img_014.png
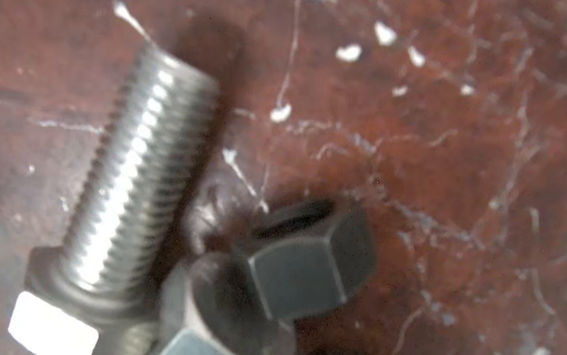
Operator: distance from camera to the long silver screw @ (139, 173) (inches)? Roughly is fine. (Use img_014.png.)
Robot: 3 in
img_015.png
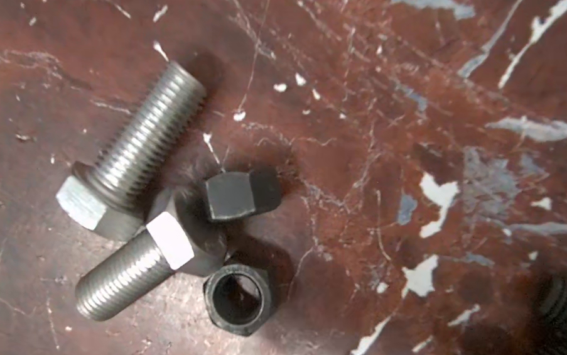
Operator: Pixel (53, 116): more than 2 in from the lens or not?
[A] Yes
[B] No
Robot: [A]
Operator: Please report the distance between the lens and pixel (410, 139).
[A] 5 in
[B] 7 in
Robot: [A]
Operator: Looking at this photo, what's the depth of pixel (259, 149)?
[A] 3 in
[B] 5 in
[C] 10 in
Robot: [B]
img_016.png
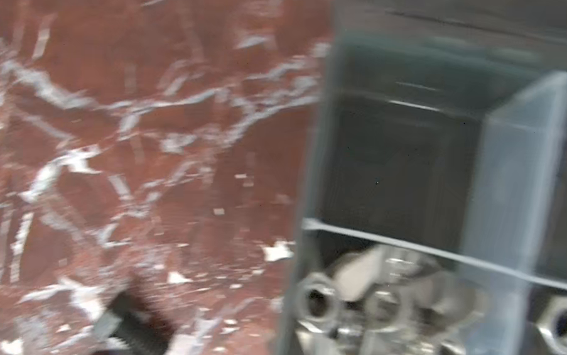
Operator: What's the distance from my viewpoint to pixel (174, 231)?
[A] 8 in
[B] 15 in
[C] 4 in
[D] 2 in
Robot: [A]
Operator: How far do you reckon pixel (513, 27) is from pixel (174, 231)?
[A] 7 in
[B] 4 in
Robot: [A]
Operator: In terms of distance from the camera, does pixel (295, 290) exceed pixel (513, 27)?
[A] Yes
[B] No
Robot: [B]
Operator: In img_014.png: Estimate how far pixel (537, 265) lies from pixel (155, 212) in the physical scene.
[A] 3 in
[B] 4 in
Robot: [A]
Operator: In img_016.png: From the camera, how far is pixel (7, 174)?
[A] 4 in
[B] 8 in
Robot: [B]
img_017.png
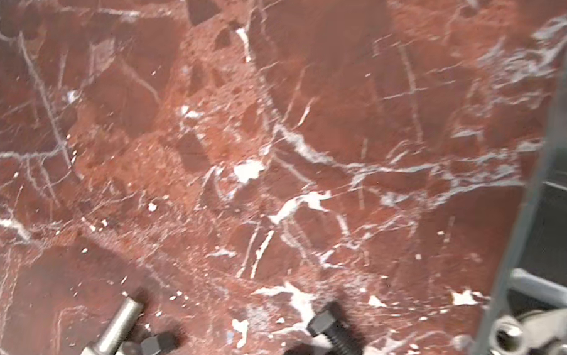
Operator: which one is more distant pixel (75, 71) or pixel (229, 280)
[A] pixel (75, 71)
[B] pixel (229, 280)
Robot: [A]
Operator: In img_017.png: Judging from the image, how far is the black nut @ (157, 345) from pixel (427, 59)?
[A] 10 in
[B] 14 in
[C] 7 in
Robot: [A]
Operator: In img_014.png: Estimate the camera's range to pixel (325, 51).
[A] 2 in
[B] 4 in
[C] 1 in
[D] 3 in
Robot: [D]
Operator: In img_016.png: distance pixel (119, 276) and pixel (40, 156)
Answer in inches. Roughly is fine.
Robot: 3 in
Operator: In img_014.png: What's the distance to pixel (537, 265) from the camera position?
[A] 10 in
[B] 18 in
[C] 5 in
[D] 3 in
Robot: [D]
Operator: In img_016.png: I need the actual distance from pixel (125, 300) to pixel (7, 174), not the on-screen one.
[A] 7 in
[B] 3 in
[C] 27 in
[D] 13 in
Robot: [B]
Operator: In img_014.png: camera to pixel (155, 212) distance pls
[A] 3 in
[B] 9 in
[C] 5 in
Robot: [A]
